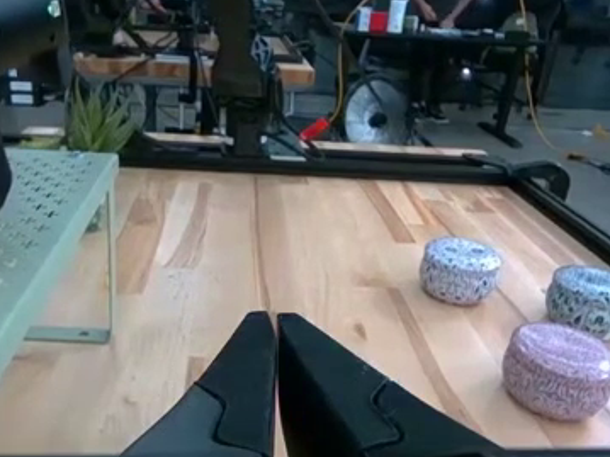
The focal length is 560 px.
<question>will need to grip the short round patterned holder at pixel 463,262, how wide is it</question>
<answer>That'd be about 6.0 cm.</answer>
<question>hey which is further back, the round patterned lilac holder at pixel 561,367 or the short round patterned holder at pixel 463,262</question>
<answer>I think the short round patterned holder.</answer>
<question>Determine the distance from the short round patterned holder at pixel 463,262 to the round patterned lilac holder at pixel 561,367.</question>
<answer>Best guess: 13.7 cm.</answer>
